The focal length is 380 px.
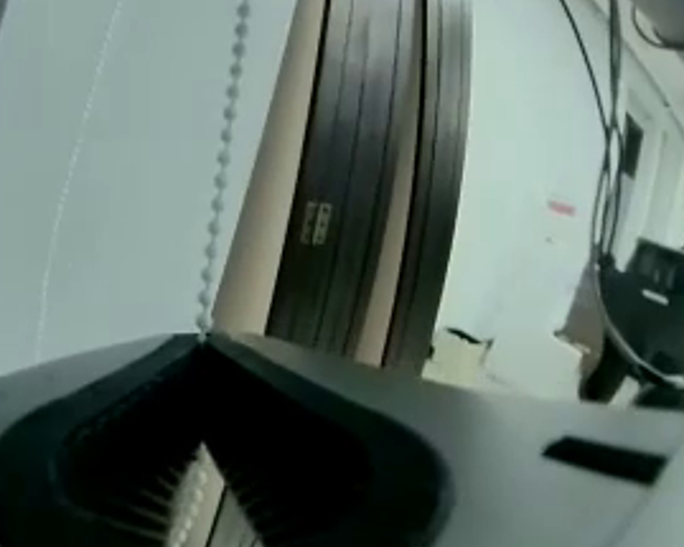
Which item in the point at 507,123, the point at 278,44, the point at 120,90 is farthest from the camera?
the point at 507,123

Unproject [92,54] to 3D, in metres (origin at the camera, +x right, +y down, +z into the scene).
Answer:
(-0.194, -0.171, 0.227)

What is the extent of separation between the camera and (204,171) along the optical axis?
13.35 inches

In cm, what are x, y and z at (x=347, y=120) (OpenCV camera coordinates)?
(1.5, -20.6, 51.6)

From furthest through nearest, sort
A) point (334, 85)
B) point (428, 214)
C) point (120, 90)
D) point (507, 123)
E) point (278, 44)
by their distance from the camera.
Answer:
point (507, 123)
point (428, 214)
point (334, 85)
point (278, 44)
point (120, 90)

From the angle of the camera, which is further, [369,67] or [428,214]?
[428,214]

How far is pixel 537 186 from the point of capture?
2.794m

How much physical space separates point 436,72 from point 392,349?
542mm

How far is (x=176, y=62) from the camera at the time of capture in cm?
27.8

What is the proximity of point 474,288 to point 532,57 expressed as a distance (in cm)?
156.9

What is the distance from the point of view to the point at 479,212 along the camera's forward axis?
249.3cm

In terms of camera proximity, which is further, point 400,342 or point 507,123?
point 507,123

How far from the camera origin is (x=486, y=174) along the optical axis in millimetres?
2419

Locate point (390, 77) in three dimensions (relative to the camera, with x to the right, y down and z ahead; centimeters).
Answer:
(9.1, -29.4, 56.7)

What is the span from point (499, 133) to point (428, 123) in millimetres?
1973

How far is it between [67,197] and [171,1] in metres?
0.203

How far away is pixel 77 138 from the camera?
249 millimetres

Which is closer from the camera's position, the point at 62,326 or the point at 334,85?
the point at 62,326

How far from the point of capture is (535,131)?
260.4 cm

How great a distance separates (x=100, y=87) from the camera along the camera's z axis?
0.798 feet

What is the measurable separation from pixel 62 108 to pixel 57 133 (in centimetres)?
2.2

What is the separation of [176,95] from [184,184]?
3.38 inches

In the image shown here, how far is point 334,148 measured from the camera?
511 millimetres
